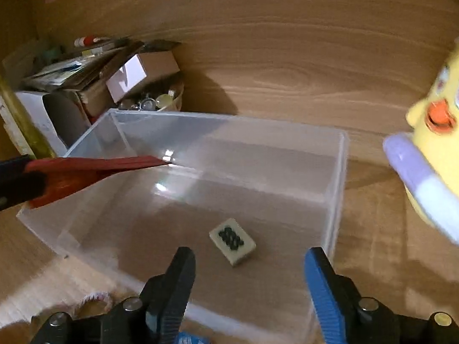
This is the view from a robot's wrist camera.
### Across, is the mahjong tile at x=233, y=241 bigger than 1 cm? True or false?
true

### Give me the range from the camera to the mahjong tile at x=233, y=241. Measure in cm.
I'd estimate 20 cm.

